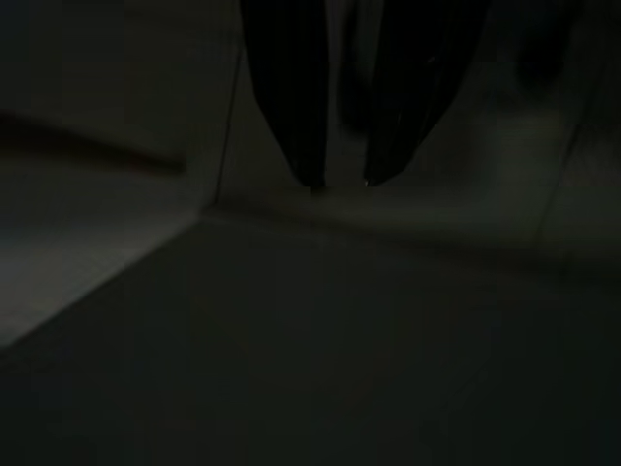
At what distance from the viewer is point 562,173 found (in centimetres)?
65.4

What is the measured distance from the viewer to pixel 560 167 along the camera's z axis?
65.0cm
